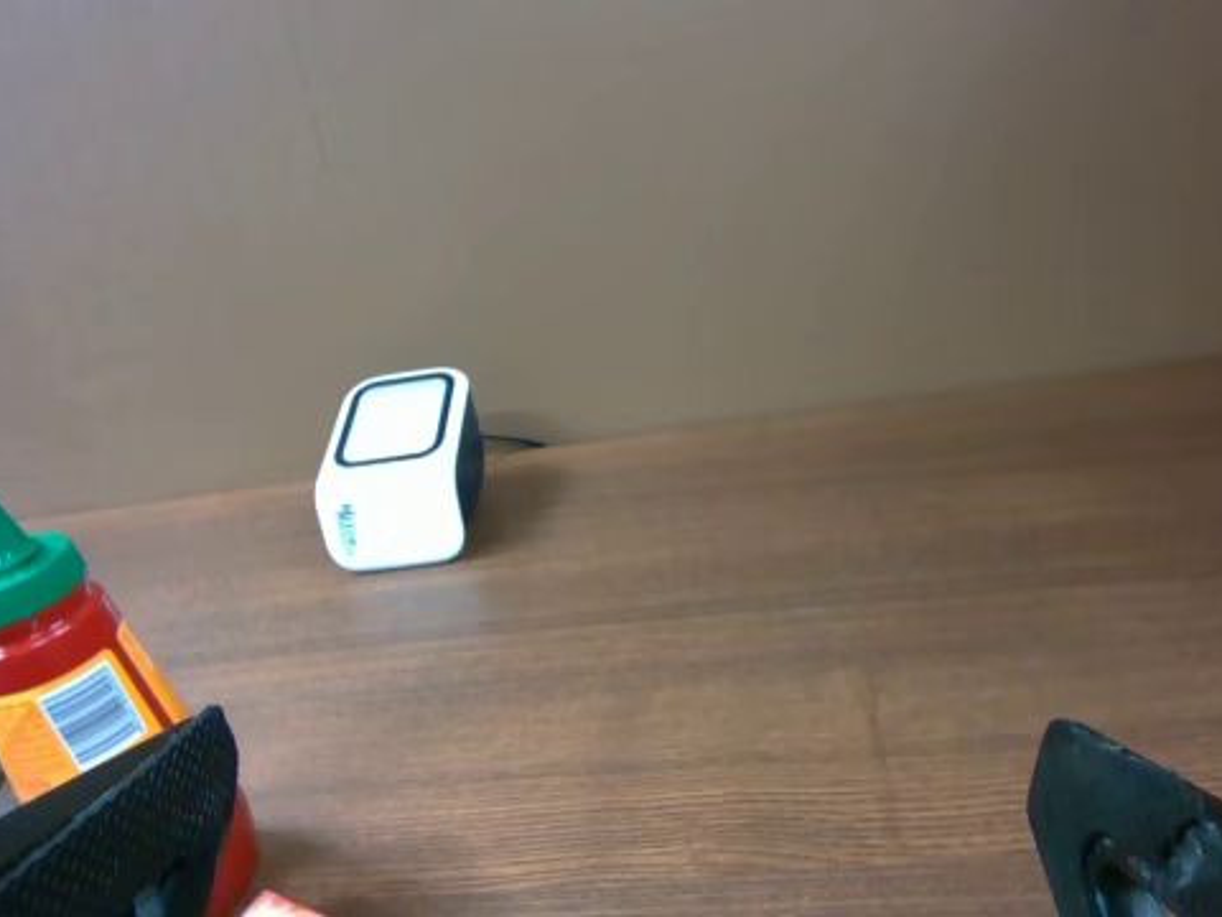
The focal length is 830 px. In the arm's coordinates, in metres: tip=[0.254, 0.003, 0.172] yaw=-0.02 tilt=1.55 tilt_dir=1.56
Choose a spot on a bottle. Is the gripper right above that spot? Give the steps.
Bottle: pixel (72, 696)
Spot straight below the gripper: below the image
Gap right in the image ≈ -0.190 m
Gap up in the image ≈ 0.124 m
Image right, in the arm's axes = (cos(yaw), sin(yaw)) = (cos(-0.02), sin(-0.02)) = (1.000, -0.020)
Image up, in the arm's axes = (-sin(yaw), cos(yaw)) = (0.020, 1.000)
Move = gap right × image right + gap up × image up = -0.190 × (1.000, -0.020) + 0.124 × (0.020, 1.000) = (-0.188, 0.128) m
Target = tip + move = (0.254, 0.003) + (-0.188, 0.128) = (0.066, 0.131) m
Distance to move = √((-0.188)² + 0.128²) = 0.227 m
Lined up (within 0.02 m)? 0.227 ≥ 0.02, so no
